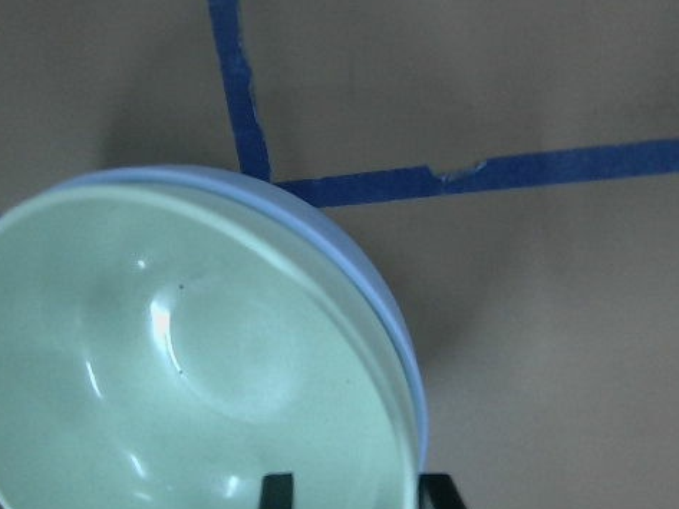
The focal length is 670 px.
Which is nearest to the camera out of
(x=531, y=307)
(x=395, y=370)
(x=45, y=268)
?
(x=395, y=370)

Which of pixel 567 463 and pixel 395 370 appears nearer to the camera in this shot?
pixel 395 370

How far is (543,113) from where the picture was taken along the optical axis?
19.2 centimetres

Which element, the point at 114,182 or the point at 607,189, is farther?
the point at 607,189

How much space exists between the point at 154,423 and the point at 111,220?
0.077m

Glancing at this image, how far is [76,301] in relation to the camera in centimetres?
20.6

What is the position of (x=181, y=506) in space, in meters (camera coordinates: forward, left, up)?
(0.224, 0.054, -0.087)

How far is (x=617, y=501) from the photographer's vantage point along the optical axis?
0.771 feet

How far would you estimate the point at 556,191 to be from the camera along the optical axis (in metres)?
0.200

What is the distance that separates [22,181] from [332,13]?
12.3 centimetres

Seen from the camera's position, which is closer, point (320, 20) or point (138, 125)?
point (320, 20)

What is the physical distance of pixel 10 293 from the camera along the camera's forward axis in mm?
187

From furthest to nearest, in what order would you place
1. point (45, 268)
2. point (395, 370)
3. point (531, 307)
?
1. point (531, 307)
2. point (45, 268)
3. point (395, 370)

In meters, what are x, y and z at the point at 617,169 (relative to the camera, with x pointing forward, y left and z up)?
(0.194, -0.079, 0.024)

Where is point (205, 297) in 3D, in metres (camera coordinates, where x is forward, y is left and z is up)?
(0.217, 0.044, -0.014)

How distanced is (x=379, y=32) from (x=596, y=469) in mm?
163

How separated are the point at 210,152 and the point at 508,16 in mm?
97

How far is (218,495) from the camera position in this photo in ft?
0.744

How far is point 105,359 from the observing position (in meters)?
0.218

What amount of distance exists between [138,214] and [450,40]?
0.102m

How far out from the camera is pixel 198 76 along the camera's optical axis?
20.5cm

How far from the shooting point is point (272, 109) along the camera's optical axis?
0.673 feet

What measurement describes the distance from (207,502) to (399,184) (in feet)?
0.415
